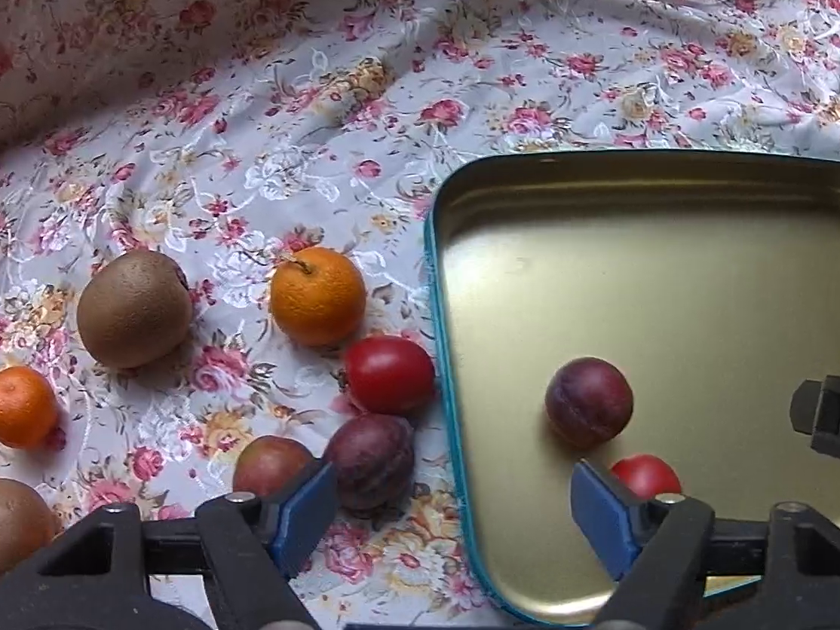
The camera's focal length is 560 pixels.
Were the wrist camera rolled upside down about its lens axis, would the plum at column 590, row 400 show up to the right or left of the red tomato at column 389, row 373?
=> left
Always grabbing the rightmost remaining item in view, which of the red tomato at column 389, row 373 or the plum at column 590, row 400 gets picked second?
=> the red tomato
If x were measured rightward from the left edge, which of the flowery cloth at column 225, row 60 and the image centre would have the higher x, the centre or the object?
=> the centre
